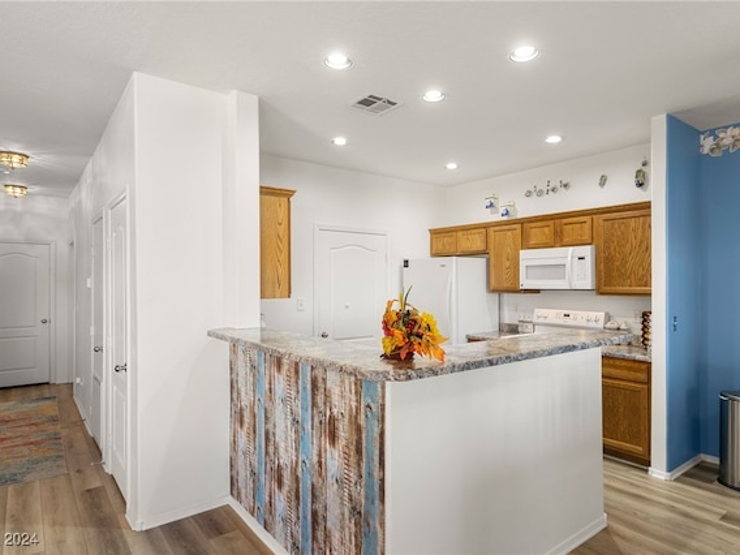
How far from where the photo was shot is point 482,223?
522 cm

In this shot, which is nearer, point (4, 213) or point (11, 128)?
point (11, 128)

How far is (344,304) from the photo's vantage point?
16.7 feet

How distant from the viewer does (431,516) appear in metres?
1.92

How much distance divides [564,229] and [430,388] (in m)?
3.12

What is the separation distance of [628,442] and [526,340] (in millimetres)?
2027

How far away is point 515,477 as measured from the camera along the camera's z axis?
225 cm

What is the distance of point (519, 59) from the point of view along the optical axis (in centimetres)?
253

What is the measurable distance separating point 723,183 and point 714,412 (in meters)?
1.85

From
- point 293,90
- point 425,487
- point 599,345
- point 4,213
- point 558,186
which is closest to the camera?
point 425,487

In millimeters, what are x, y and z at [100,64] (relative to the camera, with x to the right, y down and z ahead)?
(-1516, -1203, 2673)

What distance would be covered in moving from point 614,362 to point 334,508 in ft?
9.12

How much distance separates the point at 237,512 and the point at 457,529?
1583 millimetres

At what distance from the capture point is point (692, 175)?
3.68m

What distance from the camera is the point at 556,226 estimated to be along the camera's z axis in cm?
449

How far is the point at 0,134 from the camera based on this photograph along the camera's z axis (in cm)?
390

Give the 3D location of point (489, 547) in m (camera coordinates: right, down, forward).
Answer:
(0.55, 1.25, 2.14)

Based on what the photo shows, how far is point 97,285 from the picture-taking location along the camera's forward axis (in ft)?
13.6

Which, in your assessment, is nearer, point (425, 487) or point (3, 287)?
point (425, 487)

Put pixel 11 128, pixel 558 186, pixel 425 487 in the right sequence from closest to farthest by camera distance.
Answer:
pixel 425 487 → pixel 11 128 → pixel 558 186

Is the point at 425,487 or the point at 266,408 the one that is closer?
the point at 425,487

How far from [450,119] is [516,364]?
2.04 meters

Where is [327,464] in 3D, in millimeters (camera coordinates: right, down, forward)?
(-189, 842, 2107)
